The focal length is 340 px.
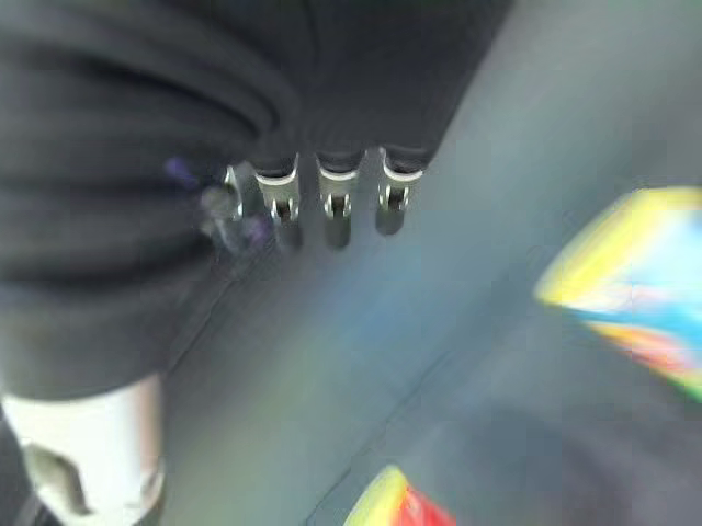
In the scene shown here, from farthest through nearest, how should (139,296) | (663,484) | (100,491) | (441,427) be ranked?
(441,427), (663,484), (100,491), (139,296)

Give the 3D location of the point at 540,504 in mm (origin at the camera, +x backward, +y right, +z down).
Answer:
(-342, 204, 222)

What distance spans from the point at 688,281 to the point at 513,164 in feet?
0.752

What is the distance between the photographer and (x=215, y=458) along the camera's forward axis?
48.0cm

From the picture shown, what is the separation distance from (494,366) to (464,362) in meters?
0.028

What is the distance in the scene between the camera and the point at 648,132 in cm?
30.5

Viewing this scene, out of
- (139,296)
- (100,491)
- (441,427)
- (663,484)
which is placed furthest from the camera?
(441,427)

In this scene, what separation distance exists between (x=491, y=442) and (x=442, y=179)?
27.8cm

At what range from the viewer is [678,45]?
29.4 centimetres

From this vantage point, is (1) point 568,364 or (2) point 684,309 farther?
(1) point 568,364

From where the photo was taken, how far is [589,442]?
32.6 centimetres

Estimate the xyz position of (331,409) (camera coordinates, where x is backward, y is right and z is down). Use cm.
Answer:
(-41.8, -0.3, 15.6)

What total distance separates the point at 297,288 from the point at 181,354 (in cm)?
20.9

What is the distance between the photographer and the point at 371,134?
0.070 metres

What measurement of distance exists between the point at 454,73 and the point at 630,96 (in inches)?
14.70

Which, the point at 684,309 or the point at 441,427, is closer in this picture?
the point at 684,309

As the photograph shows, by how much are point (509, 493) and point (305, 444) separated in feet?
0.750

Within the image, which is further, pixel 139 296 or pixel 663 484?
pixel 663 484

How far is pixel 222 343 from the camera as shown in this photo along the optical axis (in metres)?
0.472

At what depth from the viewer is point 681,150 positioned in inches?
11.66

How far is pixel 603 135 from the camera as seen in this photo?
31.7 cm

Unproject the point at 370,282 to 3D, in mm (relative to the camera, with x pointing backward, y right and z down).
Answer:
(-398, 41, 2)

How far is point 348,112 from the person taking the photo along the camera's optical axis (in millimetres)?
62
